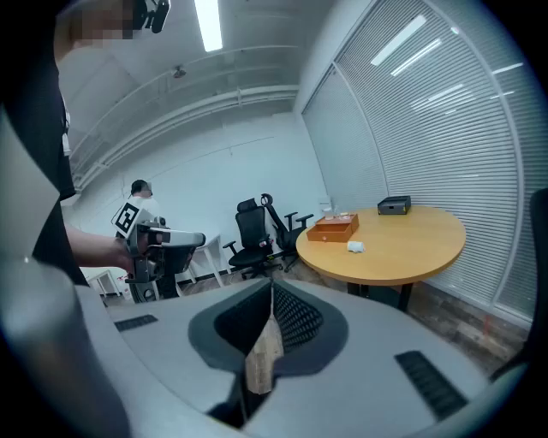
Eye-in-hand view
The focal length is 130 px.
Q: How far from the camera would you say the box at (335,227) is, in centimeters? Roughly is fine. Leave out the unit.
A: 74
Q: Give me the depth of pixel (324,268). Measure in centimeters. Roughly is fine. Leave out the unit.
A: 45
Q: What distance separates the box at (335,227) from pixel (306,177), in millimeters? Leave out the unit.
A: 1626
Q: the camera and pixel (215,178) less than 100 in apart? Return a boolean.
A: True
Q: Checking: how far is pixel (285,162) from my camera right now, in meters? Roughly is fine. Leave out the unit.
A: 2.13
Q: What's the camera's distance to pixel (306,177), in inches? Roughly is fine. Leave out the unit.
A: 85
